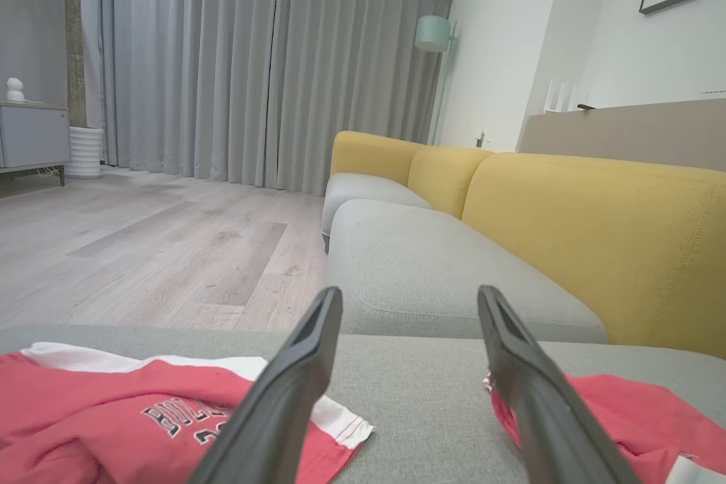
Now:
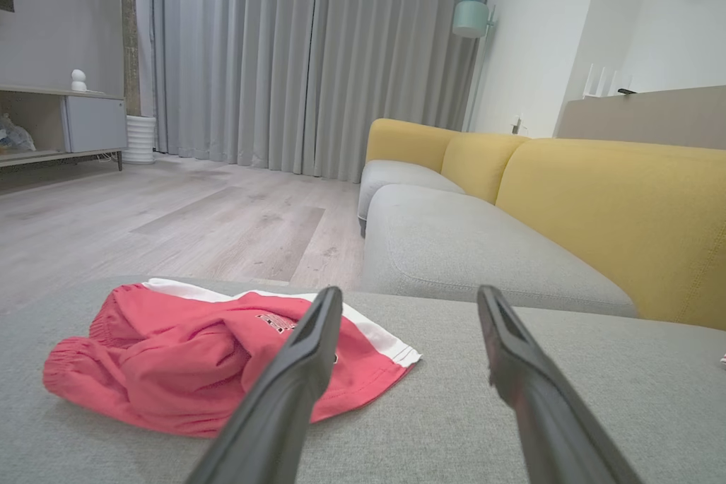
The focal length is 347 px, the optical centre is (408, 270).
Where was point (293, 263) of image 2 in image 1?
[250, 285]
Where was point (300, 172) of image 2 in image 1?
[261, 185]
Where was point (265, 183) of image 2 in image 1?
[223, 197]
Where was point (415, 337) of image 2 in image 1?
[368, 398]
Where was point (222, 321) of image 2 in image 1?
[77, 438]
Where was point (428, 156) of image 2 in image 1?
[394, 169]
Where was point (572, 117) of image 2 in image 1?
[534, 132]
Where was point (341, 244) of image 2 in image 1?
[304, 261]
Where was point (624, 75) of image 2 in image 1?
[583, 91]
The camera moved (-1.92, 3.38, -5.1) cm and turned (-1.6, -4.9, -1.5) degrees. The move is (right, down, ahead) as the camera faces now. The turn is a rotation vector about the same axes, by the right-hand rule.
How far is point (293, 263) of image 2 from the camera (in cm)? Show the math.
In image 1: (250, 285)
Lens distortion: small
With the camera's turn undone = (250, 285) rotated by (1.6, 4.9, 1.5) degrees = (284, 271)
Parallax in x = 284 - 293 = -9 px, too small to triangulate
Depth ≈ 141.3 cm
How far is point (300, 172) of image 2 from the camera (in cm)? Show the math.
In image 1: (261, 185)
Lens distortion: small
With the camera's turn undone = (261, 185) rotated by (1.6, 4.9, 1.5) degrees = (296, 174)
Parallax in x = 296 - 300 = -4 px, too small to triangulate
Depth ≈ 346.6 cm
